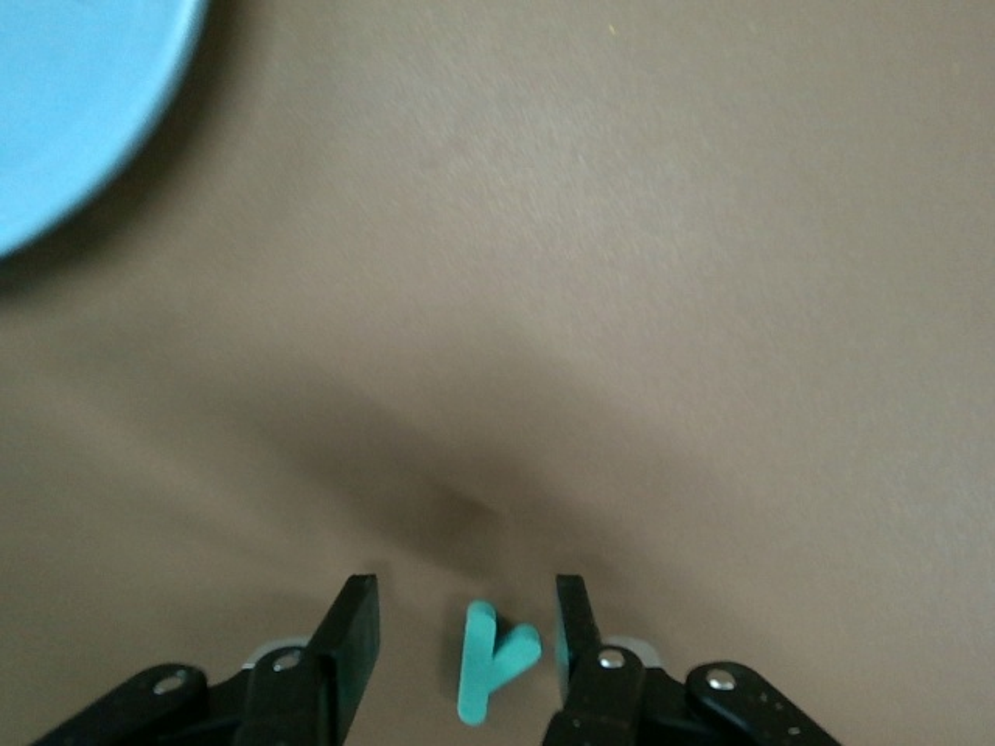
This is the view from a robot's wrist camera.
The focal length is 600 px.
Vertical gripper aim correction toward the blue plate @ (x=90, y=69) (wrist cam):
up
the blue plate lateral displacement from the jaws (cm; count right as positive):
-9.5
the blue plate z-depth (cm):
15.3
